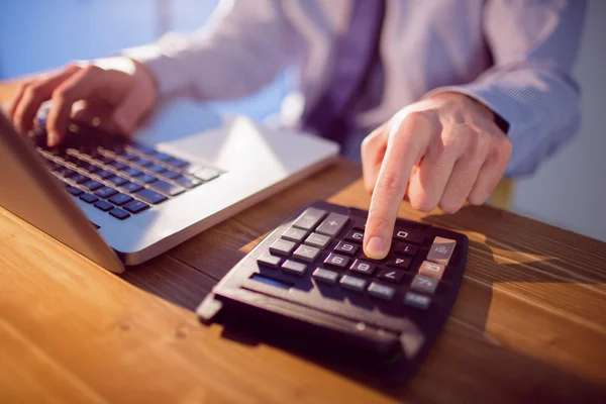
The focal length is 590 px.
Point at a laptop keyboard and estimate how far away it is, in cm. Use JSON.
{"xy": [121, 174], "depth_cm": 43.5}
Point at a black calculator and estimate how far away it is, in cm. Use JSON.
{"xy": [346, 283], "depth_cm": 33.0}
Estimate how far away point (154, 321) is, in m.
0.330
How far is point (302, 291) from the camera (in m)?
0.326
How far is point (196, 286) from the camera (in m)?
0.358
